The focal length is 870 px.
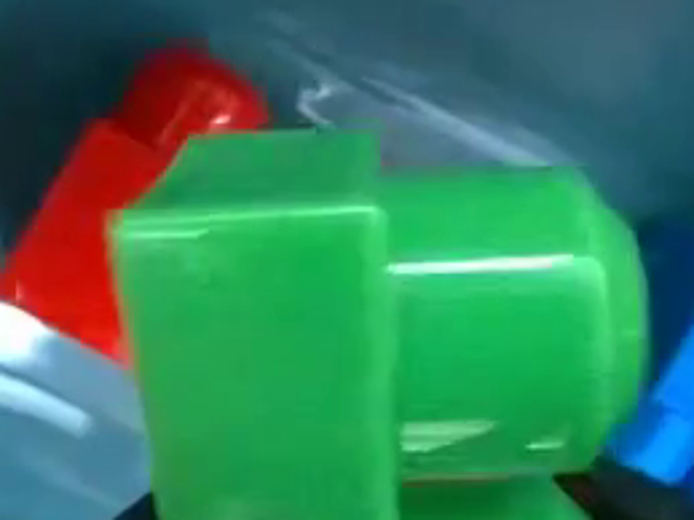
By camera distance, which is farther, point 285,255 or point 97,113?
point 97,113

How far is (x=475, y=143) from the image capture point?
7.81 inches

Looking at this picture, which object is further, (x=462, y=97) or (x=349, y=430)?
(x=462, y=97)

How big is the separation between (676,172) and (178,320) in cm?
14.7

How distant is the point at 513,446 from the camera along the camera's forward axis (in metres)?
0.076

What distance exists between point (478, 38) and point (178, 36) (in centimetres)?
5.8

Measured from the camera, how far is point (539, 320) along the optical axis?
2.88 inches

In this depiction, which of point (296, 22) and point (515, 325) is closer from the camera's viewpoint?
point (515, 325)

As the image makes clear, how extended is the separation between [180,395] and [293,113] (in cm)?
12.6

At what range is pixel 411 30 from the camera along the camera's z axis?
0.167m

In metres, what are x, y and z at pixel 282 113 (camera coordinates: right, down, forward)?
(-0.014, -0.030, 0.186)

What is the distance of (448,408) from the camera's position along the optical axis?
7.5cm

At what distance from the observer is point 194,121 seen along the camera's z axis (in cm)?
16.3

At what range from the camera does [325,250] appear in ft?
0.210

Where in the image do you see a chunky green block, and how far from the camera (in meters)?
(379,497), 0.070 meters

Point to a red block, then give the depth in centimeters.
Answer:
(103, 186), 15.4 centimeters

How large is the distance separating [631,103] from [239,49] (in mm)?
77

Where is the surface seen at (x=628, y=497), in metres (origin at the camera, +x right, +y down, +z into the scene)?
(0.029, 0.025, 0.089)

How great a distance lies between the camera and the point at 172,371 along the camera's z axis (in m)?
0.067
